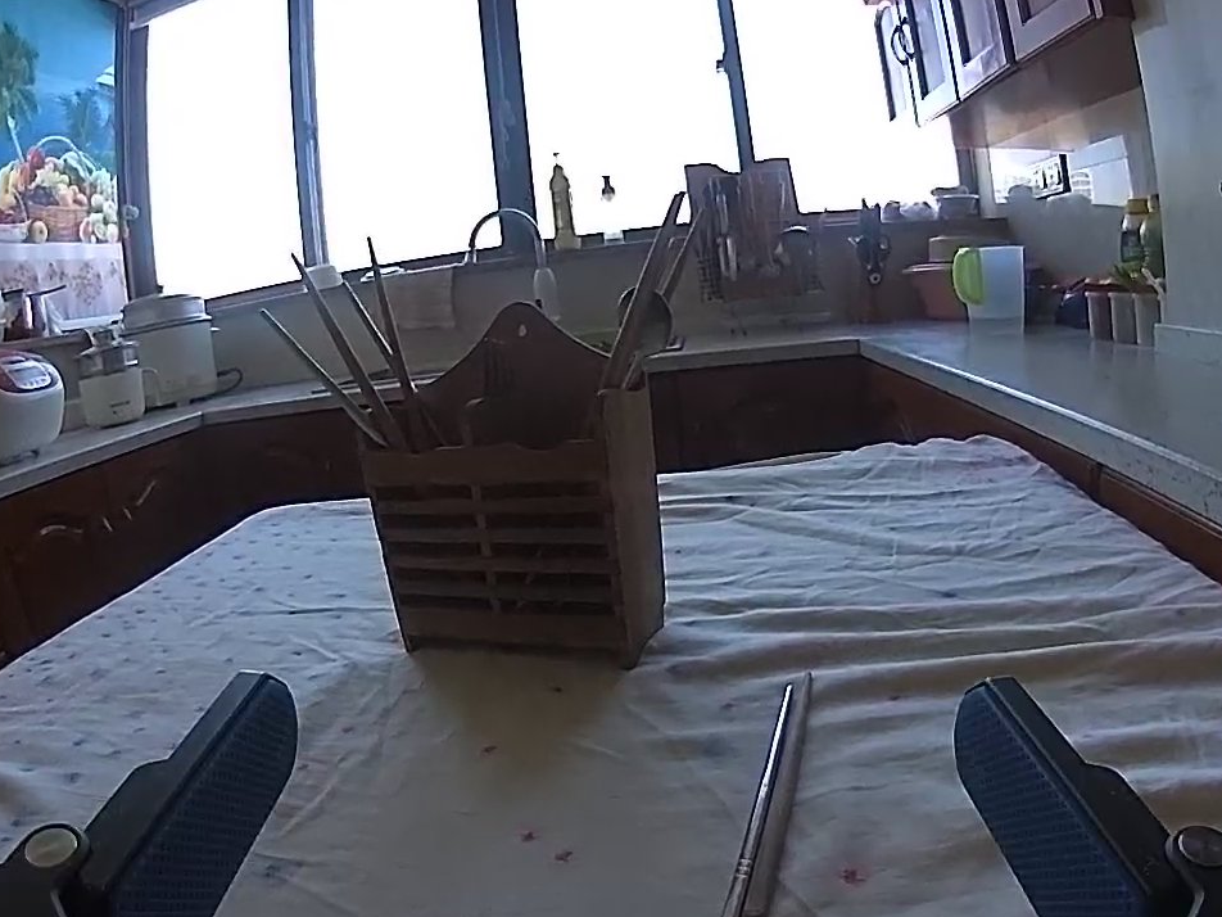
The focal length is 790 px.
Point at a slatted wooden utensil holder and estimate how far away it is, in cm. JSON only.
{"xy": [523, 532], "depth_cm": 39.6}
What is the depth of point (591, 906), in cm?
22.2
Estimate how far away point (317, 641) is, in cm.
45.0
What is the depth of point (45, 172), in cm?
180.2
